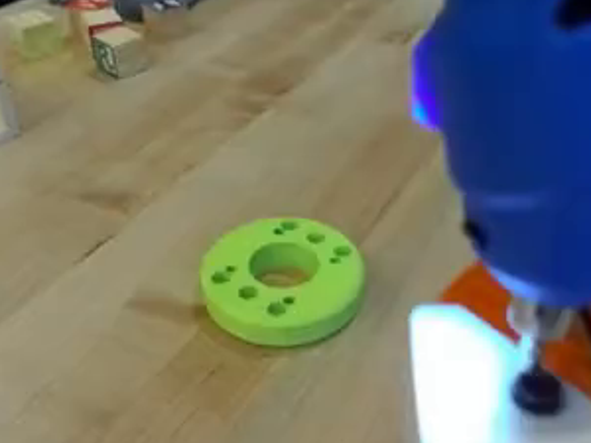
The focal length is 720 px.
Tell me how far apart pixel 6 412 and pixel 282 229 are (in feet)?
0.542

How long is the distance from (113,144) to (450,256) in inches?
10.03

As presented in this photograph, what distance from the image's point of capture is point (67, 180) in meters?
0.493

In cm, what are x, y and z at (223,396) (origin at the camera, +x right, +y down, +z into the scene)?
(-3.3, 8.4, 35.1)

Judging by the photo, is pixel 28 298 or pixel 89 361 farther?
pixel 28 298

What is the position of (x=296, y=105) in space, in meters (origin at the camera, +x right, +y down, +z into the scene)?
(0.002, -0.092, 0.574)

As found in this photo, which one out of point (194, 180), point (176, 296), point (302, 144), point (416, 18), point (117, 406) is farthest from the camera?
point (416, 18)

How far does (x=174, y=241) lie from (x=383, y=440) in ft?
0.599

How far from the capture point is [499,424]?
0.110m

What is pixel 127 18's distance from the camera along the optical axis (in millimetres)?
690

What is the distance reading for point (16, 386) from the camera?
0.359 metres

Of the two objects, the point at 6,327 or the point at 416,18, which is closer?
the point at 6,327

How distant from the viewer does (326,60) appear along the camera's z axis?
0.639 m

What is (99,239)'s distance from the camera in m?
0.445

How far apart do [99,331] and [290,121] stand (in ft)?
0.776

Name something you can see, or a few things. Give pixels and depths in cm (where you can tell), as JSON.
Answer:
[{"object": "black screw", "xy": [540, 388]}, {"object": "lime-green disc", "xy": [282, 282], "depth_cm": 40.9}]

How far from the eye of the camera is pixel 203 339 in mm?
380

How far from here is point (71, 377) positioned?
1.188ft
